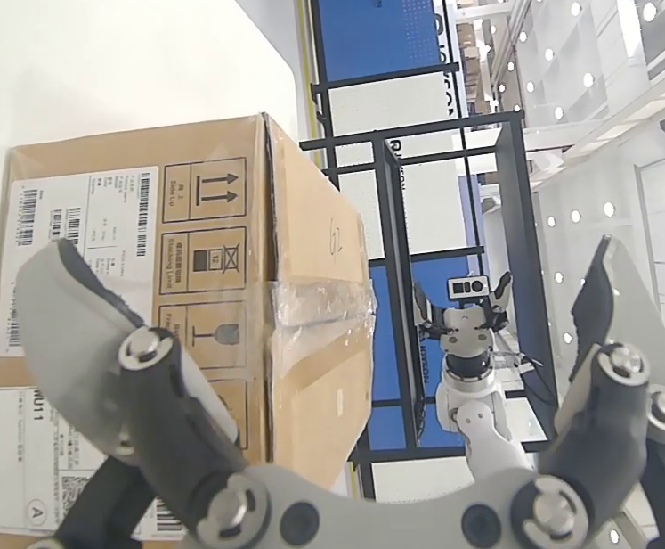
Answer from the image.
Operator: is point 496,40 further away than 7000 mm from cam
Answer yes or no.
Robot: no
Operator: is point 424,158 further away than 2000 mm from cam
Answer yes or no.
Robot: no
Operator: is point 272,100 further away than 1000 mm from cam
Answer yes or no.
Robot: no
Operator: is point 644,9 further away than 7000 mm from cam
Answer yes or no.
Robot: no
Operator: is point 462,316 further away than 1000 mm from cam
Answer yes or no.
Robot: no
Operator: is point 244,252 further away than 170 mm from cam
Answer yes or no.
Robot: yes
